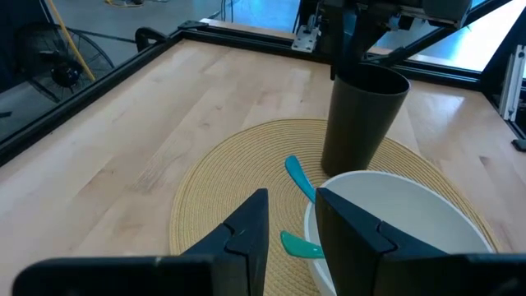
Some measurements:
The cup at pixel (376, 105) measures 2.6 inches across.
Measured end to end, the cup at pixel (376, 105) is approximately 5.5 inches.
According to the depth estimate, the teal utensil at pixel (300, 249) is 7.2 inches from the camera.
